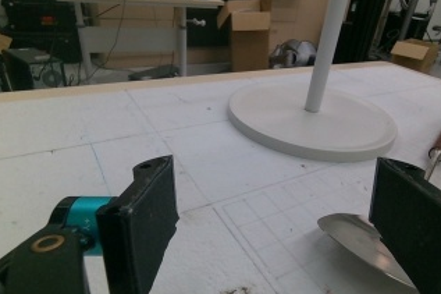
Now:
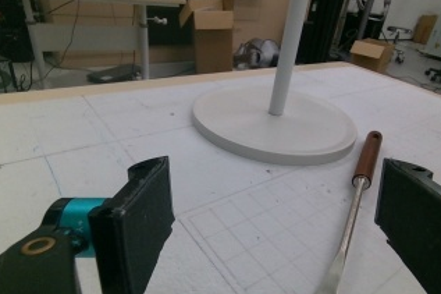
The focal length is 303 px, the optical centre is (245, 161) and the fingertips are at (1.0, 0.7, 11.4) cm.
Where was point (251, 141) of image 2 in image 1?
[286, 136]
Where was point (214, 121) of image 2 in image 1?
[250, 116]
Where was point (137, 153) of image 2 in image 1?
[174, 144]
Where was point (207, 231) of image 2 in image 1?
[241, 221]
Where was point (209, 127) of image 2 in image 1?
[245, 122]
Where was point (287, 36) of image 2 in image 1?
[324, 37]
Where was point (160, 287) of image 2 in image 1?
[194, 270]
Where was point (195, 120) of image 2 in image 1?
[231, 115]
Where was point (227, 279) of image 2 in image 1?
[259, 267]
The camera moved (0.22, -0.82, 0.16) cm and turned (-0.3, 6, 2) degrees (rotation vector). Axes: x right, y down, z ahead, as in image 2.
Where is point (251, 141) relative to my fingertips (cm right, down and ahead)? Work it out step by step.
Match in image 1: (286, 136)
Lens distortion: small
Without the rotation = (286, 136) rotated by (0.3, -6, -2) degrees = (253, 134)
Shift in y = 134 − 141 = -7 px, too small to triangulate
Depth by eye ≈ 32.1 cm
Right of the camera = (x − centre x) × depth / focal length = (251 − 245) × 32.1 / 303 = 0.6 cm
Down from the camera = (y − centre y) × depth / focal length = (141 − 161) × 32.1 / 303 = -2.1 cm
Offset = (right, down, depth) − fingertips = (0.6, -2.1, 32.1) − (1.0, 0.7, 11.4) = (-0.4, -2.8, 20.7) cm
Between the fingers? no
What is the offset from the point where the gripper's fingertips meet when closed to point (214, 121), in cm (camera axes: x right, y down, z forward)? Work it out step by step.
Match in image 1: (250, 116)
Lens distortion: small
Without the rotation = (250, 116) rotated by (0.3, -6, -2) degrees = (217, 115)
Shift in y = 115 − 121 = -6 px, too small to triangulate
Depth by eye ≈ 35.0 cm
Right of the camera = (x − centre x) × depth / focal length = (214 − 245) × 35.0 / 303 = -3.6 cm
Down from the camera = (y − centre y) × depth / focal length = (121 − 161) × 35.0 / 303 = -4.6 cm
Offset = (right, down, depth) − fingertips = (-3.6, -4.6, 35.0) − (1.0, 0.7, 11.4) = (-4.6, -5.3, 23.6) cm
Between the fingers? no
